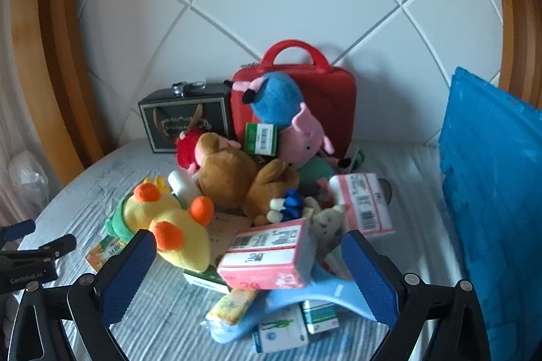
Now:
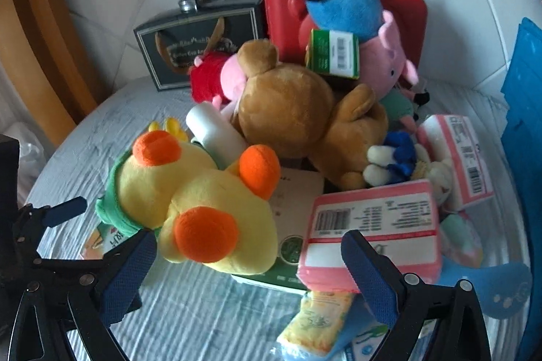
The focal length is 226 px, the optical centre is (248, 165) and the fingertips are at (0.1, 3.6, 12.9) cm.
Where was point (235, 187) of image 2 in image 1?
[186, 216]
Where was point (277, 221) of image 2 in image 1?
[212, 242]
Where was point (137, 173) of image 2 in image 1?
[135, 205]
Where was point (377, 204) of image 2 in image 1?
[268, 232]
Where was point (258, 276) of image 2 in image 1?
[198, 274]
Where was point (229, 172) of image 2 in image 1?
[187, 211]
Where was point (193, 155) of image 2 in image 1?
[168, 199]
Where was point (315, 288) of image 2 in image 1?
[231, 283]
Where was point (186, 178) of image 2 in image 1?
[161, 210]
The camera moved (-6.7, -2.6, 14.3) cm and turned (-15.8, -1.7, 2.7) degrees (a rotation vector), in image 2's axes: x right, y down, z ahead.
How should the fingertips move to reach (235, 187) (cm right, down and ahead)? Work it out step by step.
In image 1: (186, 216)
Lens distortion: too large to triangulate
Depth ≈ 16.5 cm
Right of the camera = (x - centre x) * depth / focal length = (235 - 248) * 16.5 / 226 = -0.9 cm
Down from the camera = (y - centre y) * depth / focal length = (187 - 165) * 16.5 / 226 = 1.6 cm
From the fingertips = (right, down, depth) - fingertips = (-0.9, 1.6, 16.5) - (0.1, 3.6, 12.9) = (-1.0, -2.0, 3.6) cm
Would the fingertips close on that exact spot? no
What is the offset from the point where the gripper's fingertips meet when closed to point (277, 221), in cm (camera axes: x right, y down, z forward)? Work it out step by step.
In image 1: (212, 242)
Lens distortion: small
Without the rotation = (212, 242) rotated by (15.8, 1.7, -2.7) degrees = (223, 178)
Parallax in x = 223 - 277 = -54 px
Pixels from centre = 223 - 248 = -25 px
Depth = (focal length * move right - pixels from centre * move ahead) / parallax = (226 * (-6.7) - (-25) * 14.3) / (-54) = (-1514.2 - (-357.5)) / (-54) = -1156.7 / (-54) = 21.4 cm
Right of the camera ≈ 2.7 cm
Down from the camera ≈ 5.5 cm
From the fingertips = (right, down, depth) - fingertips = (2.7, 5.5, 21.4) - (0.1, 3.6, 12.9) = (2.6, 1.9, 8.5) cm
Would the fingertips close on that exact spot? no
